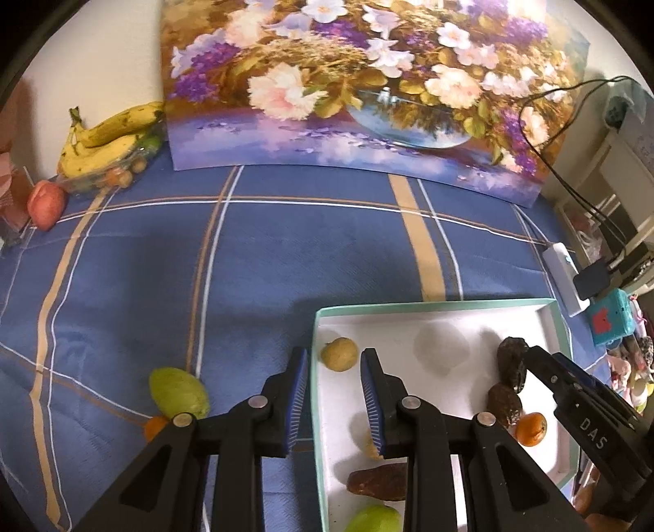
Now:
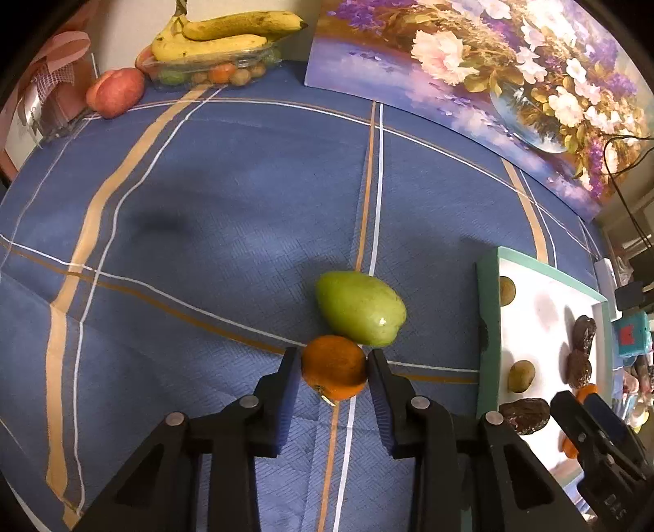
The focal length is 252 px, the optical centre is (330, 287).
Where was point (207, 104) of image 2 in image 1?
[102, 215]
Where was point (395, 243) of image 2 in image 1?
[218, 329]
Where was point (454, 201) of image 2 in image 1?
[292, 260]
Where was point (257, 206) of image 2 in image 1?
[123, 316]
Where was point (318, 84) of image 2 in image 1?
[184, 166]
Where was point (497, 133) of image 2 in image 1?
[374, 150]
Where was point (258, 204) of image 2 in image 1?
[124, 313]
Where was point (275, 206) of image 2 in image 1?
[134, 314]
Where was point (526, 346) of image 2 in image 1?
hidden
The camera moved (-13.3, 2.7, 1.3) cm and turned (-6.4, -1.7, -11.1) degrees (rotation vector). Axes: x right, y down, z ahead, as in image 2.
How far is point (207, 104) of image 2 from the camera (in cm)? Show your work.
Match in image 1: (102, 215)
Lens distortion: too large to triangulate
Estimated depth ≈ 19.7 cm
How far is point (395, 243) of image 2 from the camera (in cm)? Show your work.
Match in image 1: (218, 329)
Lens distortion: too large to triangulate
Estimated depth ≈ 17.6 cm
